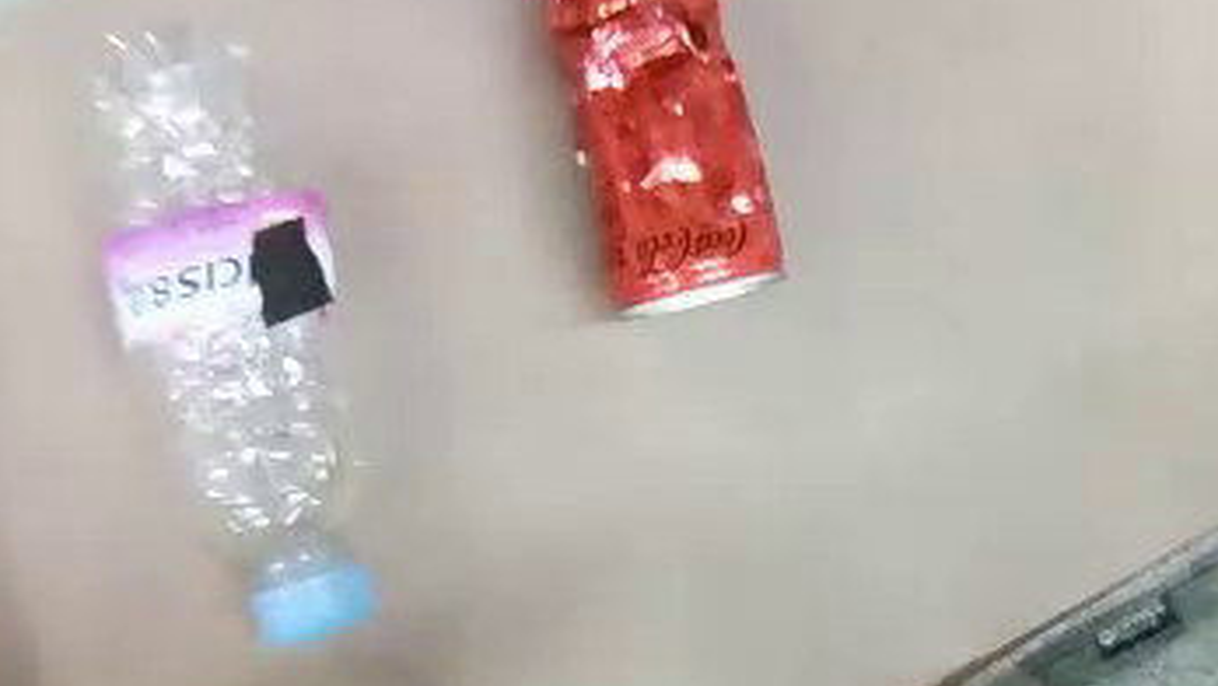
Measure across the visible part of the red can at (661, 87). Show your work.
Actual size ≈ 4.5 cm
Edge pixels: (577, 106), (737, 70)
Apparent size = √((737 - 577)² + (106 - 70)²) = 164 px
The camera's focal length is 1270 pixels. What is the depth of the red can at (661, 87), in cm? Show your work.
Distance from the camera = focal length · actual size / apparent size = 1270 · 4.5 / 164 = 34.8 cm
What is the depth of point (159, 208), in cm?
29.6
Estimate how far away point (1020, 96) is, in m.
0.406
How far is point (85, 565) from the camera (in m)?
0.340
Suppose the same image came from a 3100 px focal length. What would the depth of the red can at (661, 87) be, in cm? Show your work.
Distance from the camera = focal length · actual size / apparent size = 3100 · 4.5 / 164 = 85.1 cm
